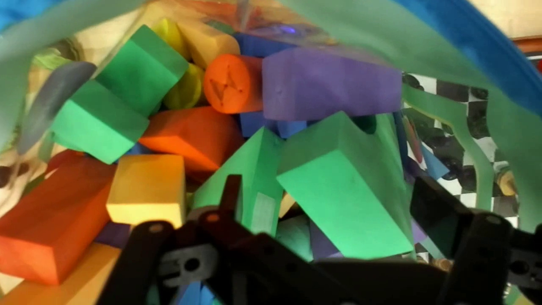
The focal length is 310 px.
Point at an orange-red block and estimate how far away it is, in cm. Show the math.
Location: (55, 211)
Opposite edges: (26, 194), (90, 243)
Size in the image = √((90 - 26)² + (243 - 194)²) = 81 px
Real size ≈ 5.3 cm
Distance = focal length · real size / size in the image = 310 · 5.3 / 81 = 20.3 cm
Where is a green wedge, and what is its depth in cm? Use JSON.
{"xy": [253, 173], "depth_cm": 19.8}
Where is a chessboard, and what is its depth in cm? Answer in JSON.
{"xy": [452, 91], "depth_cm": 37.0}
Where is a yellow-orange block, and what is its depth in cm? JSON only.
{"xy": [146, 187], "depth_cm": 19.4}
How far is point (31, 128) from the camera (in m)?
0.17
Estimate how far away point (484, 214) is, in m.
0.12
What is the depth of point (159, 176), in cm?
20.0
